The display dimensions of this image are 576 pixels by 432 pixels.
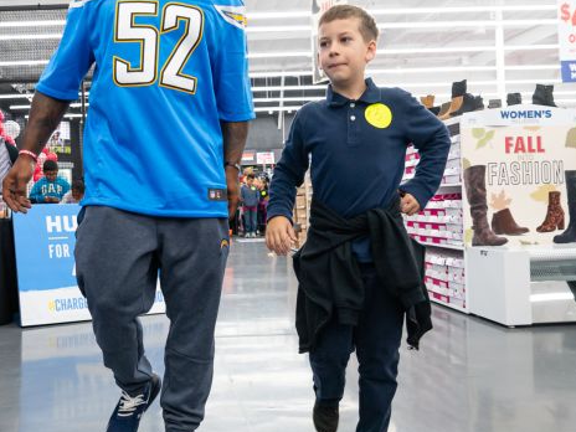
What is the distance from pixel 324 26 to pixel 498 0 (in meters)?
11.5

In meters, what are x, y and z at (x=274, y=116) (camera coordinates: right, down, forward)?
(-0.62, -3.67, 25.02)

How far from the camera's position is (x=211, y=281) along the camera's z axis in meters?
1.75

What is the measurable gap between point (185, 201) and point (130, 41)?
1.39ft

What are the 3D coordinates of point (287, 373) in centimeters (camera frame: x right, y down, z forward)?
(-2, 71, 313)

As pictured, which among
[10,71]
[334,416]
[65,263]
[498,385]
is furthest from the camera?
[10,71]

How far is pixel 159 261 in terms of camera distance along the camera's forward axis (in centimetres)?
175

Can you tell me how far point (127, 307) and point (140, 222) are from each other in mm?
223

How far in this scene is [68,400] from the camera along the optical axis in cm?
261

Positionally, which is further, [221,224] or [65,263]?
[65,263]

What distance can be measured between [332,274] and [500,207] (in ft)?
9.72

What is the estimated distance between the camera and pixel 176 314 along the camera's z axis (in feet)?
5.74

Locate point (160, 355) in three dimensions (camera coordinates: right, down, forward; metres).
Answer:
(-0.67, 0.71, 3.43)

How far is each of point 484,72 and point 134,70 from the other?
2177cm

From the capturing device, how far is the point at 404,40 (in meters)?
18.6

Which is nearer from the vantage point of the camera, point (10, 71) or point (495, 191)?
point (495, 191)

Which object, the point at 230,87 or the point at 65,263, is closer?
the point at 230,87

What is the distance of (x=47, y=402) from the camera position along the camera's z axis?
8.45 ft

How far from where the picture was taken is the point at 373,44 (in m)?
1.90

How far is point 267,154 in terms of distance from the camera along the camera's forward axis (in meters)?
23.6

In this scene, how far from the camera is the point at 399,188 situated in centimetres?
191

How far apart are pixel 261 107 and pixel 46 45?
49.4 feet

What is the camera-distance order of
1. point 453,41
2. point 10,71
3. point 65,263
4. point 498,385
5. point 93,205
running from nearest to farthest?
point 93,205, point 498,385, point 65,263, point 10,71, point 453,41
